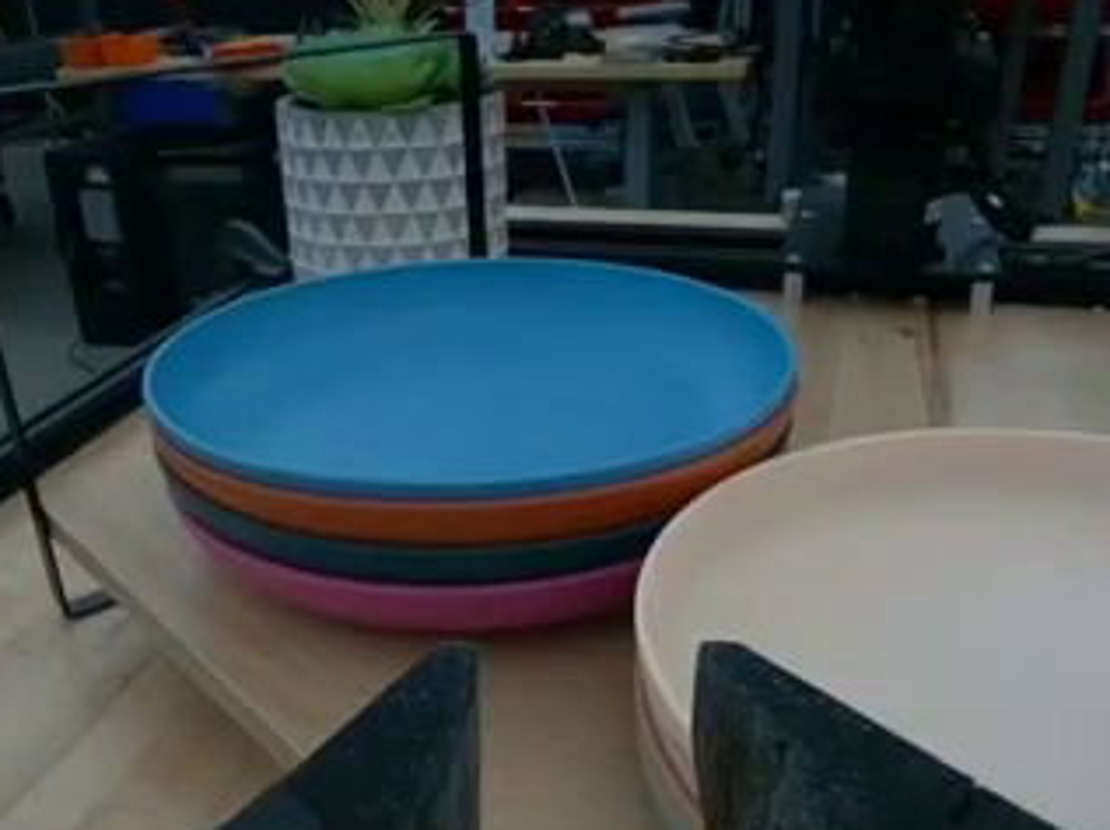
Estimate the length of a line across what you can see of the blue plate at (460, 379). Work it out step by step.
True span ≈ 19.3 cm
Opposite edges: (145, 379), (793, 379)
Apparent span = 793 − 145 = 648 px
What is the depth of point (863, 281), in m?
0.683
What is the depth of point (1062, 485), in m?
0.307
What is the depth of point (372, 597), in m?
0.295
